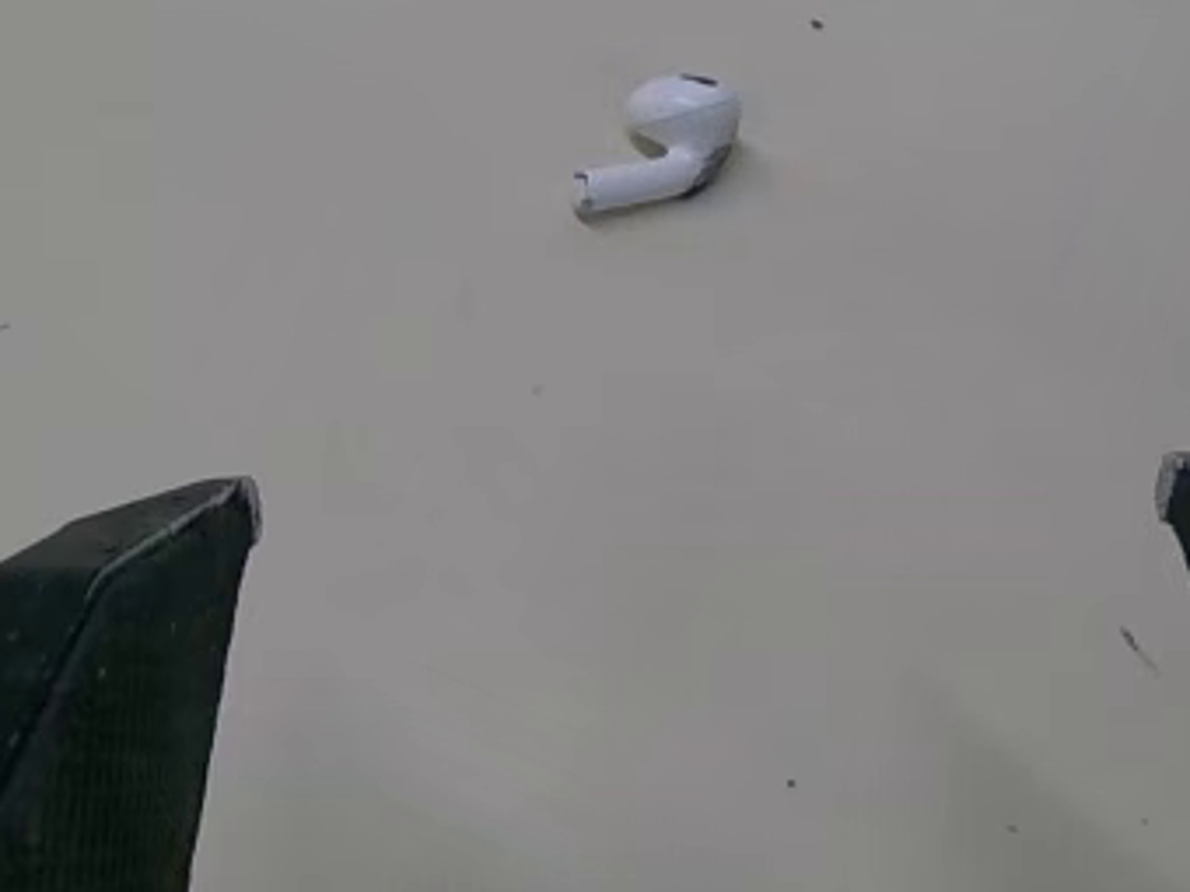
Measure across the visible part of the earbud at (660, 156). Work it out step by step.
Physical span: about 2.2 cm
Edges: (626, 209), (709, 83)
Apparent span = sqrt((709 - 626)^2 + (209 - 83)^2) = 151 px
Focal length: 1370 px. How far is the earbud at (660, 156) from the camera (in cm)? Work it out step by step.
Distance = focal length * physical span / apparent span = 1370 * 2.2 / 151 = 20.0 cm
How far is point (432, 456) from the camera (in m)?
0.170
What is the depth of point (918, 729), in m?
0.149
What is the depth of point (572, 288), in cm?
19.0
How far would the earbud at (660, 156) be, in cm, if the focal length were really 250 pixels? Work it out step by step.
Distance = focal length * physical span / apparent span = 250 * 2.2 / 151 = 3.6 cm
